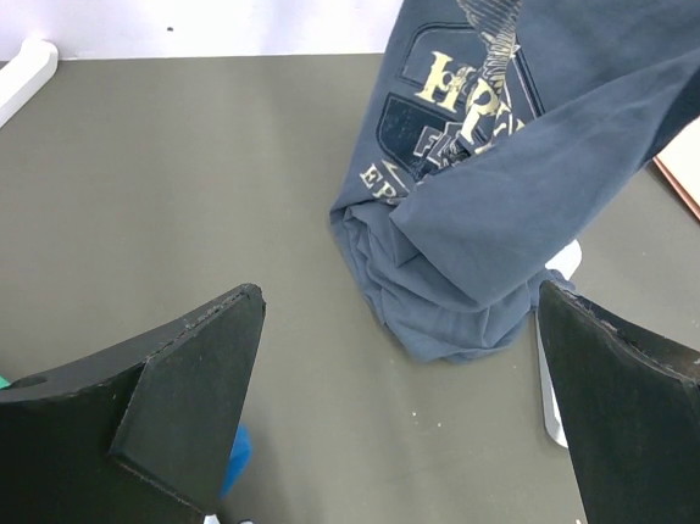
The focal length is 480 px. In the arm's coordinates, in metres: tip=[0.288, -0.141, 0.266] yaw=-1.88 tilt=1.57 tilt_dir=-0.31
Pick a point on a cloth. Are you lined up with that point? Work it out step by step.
Cloth: pixel (544, 67)
Going straight down, the gripper lands at: (337, 479)
Gap right in the picture ≈ 0.088 m
Gap up in the picture ≈ 0.172 m
Picture right, in the arm's axes = (cos(yaw), sin(yaw)) = (cos(-1.88), sin(-1.88)) = (-0.304, -0.953)
Picture up, in the arm's axes = (-sin(yaw), cos(yaw)) = (0.953, -0.304)
Move = gap right · picture right + gap up · picture up = 0.088 · (-0.304, -0.953) + 0.172 · (0.953, -0.304) = (0.137, -0.136) m
Target = tip + move = (0.288, -0.141) + (0.137, -0.136) = (0.425, -0.277) m
Length of the move = √(0.137² + (-0.136)²) = 0.193 m
Lined up (within 0.02 m)? 0.193 ≥ 0.02, so no
